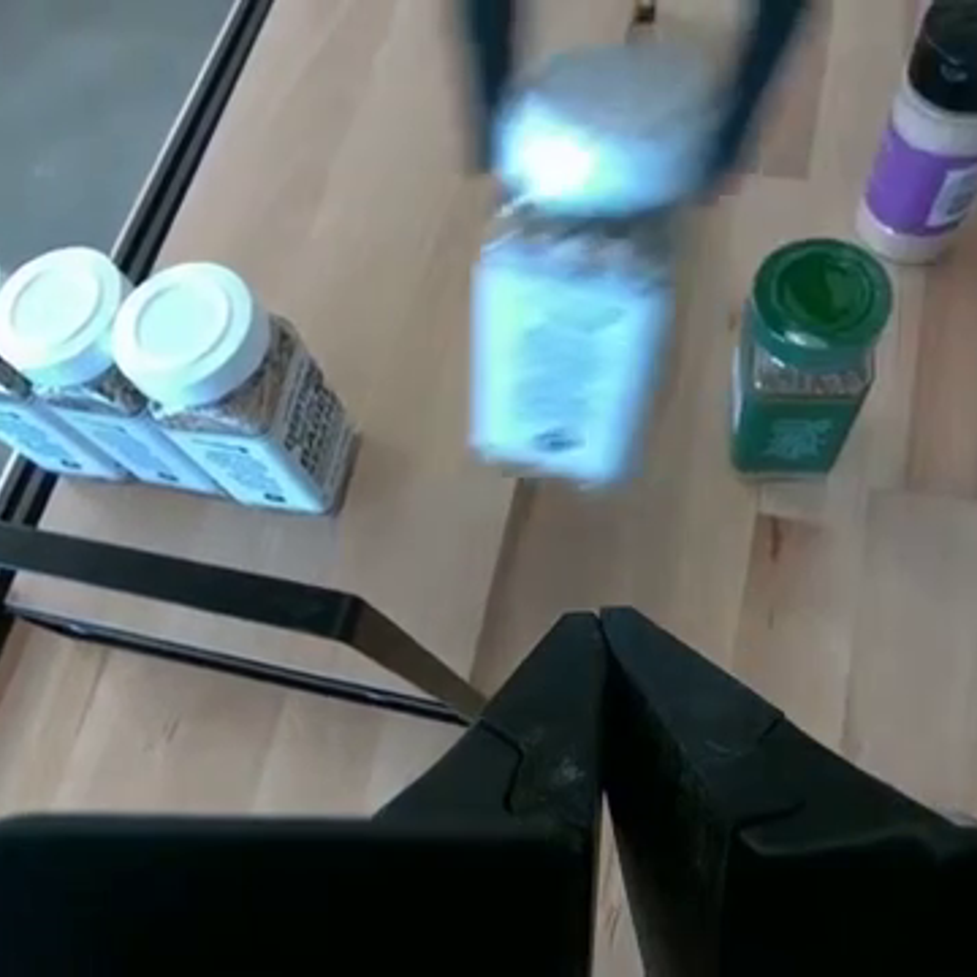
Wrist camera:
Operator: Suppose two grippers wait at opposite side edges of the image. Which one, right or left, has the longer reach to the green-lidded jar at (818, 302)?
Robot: left
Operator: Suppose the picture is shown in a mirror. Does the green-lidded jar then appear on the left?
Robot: yes
